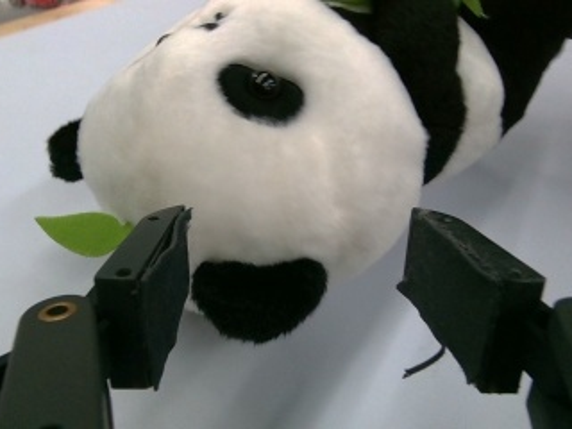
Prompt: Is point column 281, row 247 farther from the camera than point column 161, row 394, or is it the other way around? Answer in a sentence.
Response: Point column 161, row 394, it's more distant.

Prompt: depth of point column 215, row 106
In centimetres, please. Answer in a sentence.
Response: It's roughly 11.6 cm from the lens.

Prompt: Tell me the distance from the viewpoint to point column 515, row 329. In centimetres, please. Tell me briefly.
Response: Roughly 6.4 cm from the viewpoint.

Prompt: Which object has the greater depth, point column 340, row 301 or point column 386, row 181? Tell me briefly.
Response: point column 340, row 301

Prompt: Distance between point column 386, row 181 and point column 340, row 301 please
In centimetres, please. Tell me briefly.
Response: Roughly 8.3 cm.

